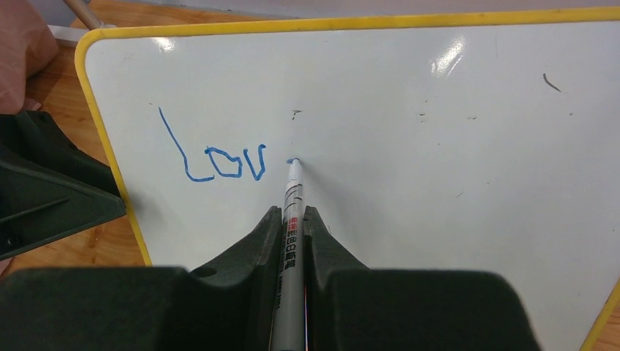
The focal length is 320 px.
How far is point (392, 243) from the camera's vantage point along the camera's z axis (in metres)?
0.217

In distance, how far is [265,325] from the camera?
3.31 inches

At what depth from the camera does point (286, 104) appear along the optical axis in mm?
185

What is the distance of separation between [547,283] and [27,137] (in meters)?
0.391

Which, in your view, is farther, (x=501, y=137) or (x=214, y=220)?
(x=214, y=220)

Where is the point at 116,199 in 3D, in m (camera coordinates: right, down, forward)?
(-0.128, 0.018, 0.210)

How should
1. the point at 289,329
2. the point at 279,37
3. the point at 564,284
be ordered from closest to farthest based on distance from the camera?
the point at 289,329 → the point at 279,37 → the point at 564,284

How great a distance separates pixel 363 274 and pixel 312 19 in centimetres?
15.9

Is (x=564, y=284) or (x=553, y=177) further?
(x=564, y=284)

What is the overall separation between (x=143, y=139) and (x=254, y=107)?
0.265 feet

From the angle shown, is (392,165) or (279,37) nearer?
(279,37)

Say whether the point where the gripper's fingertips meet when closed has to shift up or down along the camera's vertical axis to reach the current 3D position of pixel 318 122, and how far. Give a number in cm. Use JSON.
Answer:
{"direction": "up", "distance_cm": 5.0}

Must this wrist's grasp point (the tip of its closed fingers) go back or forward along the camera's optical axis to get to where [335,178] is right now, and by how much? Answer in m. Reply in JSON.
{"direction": "forward", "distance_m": 0.051}

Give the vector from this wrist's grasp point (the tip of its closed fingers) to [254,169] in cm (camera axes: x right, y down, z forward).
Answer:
(-2.9, -2.2, 5.7)

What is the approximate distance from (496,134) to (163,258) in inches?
9.86

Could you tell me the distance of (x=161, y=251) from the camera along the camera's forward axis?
248 millimetres

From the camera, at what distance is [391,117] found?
0.179 metres

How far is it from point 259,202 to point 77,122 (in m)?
0.444

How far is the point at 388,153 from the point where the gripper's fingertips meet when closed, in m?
0.074

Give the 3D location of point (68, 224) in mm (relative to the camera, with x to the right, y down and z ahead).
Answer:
(-160, 34, 208)

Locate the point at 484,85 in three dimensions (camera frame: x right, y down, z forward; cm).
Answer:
(9.3, -4.6, 16.4)

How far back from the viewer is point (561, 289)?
213mm

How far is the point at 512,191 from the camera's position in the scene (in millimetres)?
186

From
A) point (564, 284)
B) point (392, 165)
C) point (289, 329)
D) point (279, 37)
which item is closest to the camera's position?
point (289, 329)

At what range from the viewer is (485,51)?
0.516 feet

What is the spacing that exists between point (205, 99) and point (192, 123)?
0.019 meters

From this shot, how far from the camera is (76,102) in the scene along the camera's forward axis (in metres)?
0.516
